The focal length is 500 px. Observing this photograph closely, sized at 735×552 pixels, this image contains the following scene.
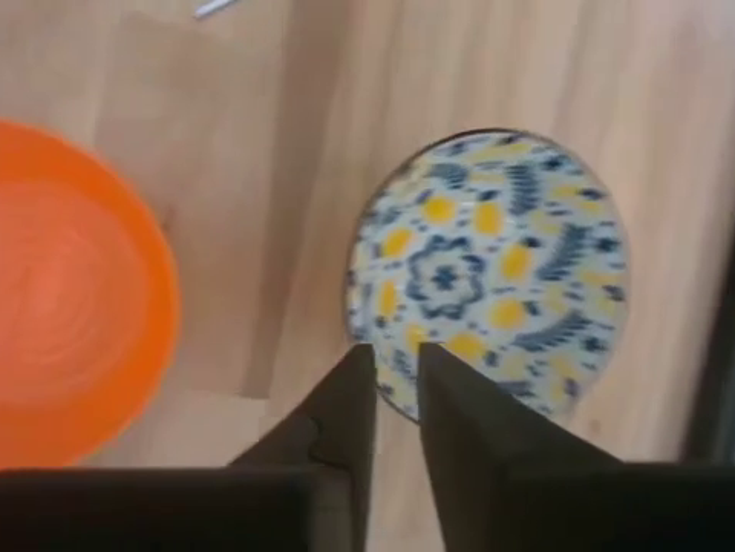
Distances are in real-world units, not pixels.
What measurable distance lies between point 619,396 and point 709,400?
6.1 cm

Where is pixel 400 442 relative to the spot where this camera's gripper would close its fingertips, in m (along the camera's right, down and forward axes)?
(0.009, 0.063, 0.136)

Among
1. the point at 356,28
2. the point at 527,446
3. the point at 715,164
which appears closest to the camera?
the point at 527,446

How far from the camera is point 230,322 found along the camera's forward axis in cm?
21.8

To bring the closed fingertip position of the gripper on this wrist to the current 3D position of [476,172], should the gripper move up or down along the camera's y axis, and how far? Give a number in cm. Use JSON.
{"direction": "up", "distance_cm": 6.3}

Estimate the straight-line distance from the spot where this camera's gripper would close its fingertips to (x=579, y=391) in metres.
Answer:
0.136

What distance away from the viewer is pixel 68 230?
0.641 ft

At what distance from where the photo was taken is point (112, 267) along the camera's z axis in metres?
0.200

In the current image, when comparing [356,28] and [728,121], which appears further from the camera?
[728,121]

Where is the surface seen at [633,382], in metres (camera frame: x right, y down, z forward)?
(0.151, 0.060, 0.285)

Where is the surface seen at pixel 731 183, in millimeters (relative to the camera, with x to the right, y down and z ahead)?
(212, -54, 294)

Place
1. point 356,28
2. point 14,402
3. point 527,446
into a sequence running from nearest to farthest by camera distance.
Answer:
point 527,446 < point 14,402 < point 356,28

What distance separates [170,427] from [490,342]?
0.150m

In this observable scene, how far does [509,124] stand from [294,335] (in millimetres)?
148

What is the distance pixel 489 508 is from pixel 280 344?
6.61 inches

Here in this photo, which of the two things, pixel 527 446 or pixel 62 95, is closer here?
pixel 527 446

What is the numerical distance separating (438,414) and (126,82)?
189 millimetres

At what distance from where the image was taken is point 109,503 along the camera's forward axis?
0.034 m

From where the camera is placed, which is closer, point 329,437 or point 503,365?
point 329,437

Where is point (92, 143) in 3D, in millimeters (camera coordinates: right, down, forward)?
(-112, -54, 198)

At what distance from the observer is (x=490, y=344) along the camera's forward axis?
23.7 cm

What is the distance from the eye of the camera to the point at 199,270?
8.39 inches

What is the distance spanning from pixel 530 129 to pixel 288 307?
151 millimetres

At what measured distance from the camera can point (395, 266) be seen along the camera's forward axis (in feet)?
0.769

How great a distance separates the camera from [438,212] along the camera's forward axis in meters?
0.232

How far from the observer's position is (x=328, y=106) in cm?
22.5

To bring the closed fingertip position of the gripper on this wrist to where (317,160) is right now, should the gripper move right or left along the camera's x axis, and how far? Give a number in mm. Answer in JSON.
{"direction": "left", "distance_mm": 30}
